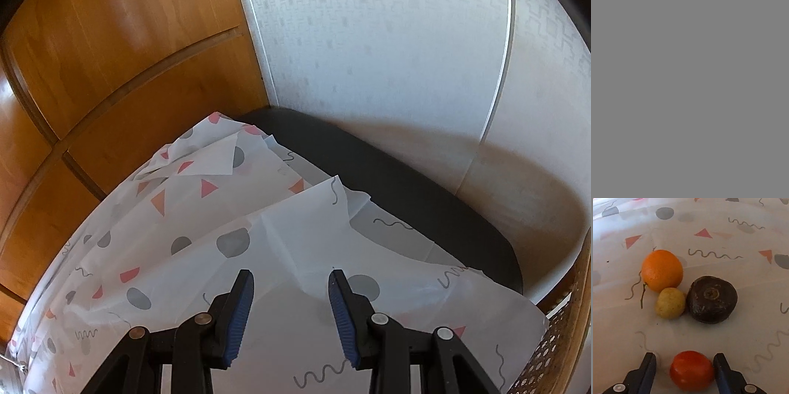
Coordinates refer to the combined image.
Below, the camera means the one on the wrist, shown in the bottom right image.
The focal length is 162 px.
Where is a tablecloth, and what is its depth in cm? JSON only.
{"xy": [764, 315], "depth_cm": 14.5}
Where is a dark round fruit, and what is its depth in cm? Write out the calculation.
Pixel: (712, 299)
Opposite edges: (688, 292), (734, 309)
Size in pixels = √((734 − 688)² + (309 − 292)²) = 49 px
Real size ≈ 4.1 cm
Depth = focal length × real size / size in pixels = 162 × 4.1 / 49 = 13.6 cm
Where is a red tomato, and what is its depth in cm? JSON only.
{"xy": [692, 370], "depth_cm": 9.8}
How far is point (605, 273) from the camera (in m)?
0.174
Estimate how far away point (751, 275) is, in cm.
17.2
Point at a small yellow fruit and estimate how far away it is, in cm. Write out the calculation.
Pixel: (670, 303)
Opposite edges: (669, 319), (670, 287)
Size in pixels = √((670 − 669)² + (319 − 287)²) = 32 px
Real size ≈ 2.7 cm
Depth = focal length × real size / size in pixels = 162 × 2.7 / 32 = 13.7 cm
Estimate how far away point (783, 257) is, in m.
0.193
